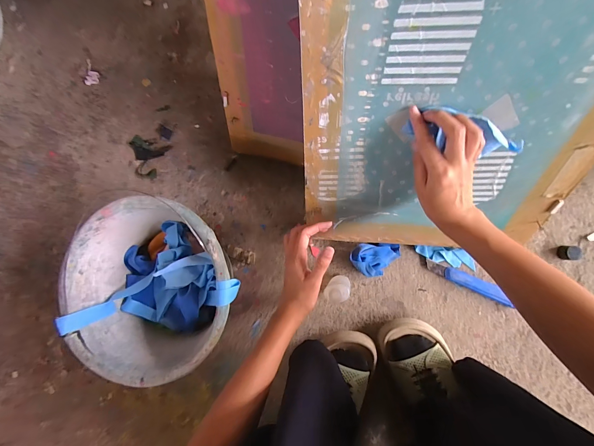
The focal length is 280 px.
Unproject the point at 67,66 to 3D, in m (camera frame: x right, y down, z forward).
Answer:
(-0.518, -0.354, 0.642)

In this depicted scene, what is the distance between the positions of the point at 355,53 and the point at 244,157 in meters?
0.32

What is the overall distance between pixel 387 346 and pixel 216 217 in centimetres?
38.3

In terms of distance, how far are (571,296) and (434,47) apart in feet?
0.88

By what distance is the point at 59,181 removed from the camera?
60.2cm

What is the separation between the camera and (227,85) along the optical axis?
0.44 metres

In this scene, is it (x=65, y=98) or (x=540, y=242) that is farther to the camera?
(x=65, y=98)

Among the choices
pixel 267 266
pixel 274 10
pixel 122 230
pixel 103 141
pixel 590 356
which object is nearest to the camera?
pixel 590 356

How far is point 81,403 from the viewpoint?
1.758ft

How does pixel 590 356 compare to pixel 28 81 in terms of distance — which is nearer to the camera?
pixel 590 356

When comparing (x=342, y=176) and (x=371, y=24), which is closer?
(x=371, y=24)

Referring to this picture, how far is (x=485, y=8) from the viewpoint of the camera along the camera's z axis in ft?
0.83

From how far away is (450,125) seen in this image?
0.977ft

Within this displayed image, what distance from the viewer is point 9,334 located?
579mm

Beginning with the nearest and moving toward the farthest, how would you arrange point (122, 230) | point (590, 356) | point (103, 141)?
point (590, 356) → point (122, 230) → point (103, 141)

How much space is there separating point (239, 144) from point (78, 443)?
2.114 ft

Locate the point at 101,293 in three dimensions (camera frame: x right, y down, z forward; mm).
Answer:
(-311, 112, 452)

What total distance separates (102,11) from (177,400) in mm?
858

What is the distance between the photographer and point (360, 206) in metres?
0.44

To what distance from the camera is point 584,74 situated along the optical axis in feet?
0.91

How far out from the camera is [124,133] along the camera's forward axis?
23.67 inches

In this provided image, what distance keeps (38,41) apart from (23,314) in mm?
613

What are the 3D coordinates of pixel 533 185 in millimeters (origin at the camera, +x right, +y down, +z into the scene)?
(311, -50, 375)
